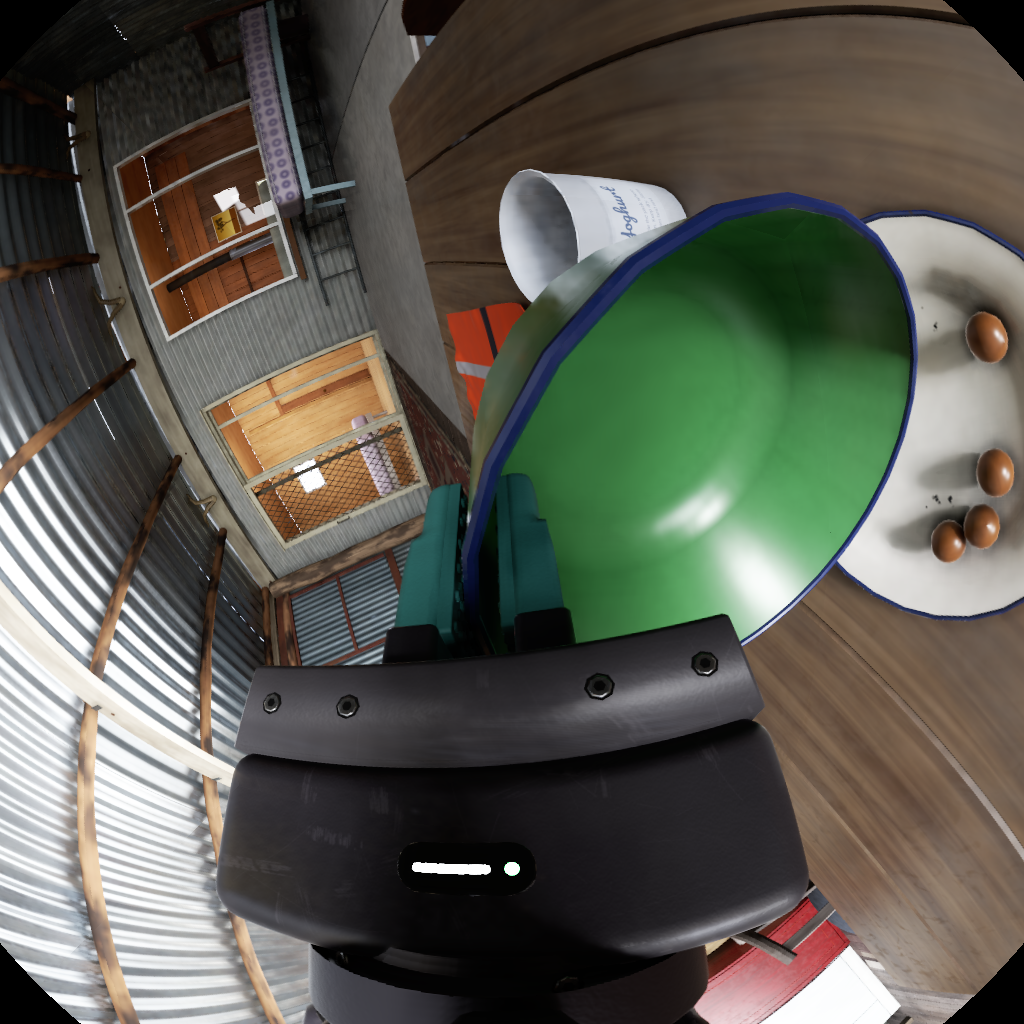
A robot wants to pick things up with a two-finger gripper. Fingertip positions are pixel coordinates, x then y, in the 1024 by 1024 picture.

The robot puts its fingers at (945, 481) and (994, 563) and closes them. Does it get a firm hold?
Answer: Yes

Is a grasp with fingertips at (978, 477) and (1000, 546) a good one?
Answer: No

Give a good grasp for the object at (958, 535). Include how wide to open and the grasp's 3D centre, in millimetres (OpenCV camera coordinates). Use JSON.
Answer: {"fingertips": [[953, 491], [979, 555]], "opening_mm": 43, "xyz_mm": [259, 7, 122]}

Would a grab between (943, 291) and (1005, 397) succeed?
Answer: Yes

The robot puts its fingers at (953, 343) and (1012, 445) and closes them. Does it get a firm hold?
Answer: No

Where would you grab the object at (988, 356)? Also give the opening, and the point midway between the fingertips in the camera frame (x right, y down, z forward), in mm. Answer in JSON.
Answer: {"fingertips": [[951, 317], [1023, 356]], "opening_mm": 45, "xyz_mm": [229, -85, 79]}

